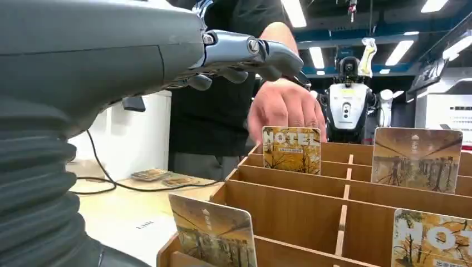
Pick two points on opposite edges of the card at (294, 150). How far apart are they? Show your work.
Actual size ≈ 5.4 cm
Edges: (262, 149), (320, 151)
Size in the image = √((320 − 262)² + (151 − 149)²) = 58 px
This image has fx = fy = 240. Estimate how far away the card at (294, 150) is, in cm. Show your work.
Depth = focal length × actual size ÷ size in the image = 240 × 5.4 ÷ 58 = 22.3 cm
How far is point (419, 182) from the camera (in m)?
0.187
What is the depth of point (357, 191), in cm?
19.0
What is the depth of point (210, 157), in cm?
81.6
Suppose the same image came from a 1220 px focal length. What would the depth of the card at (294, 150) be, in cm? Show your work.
Depth = focal length × actual size ÷ size in the image = 1220 × 5.4 ÷ 58 = 113.6 cm
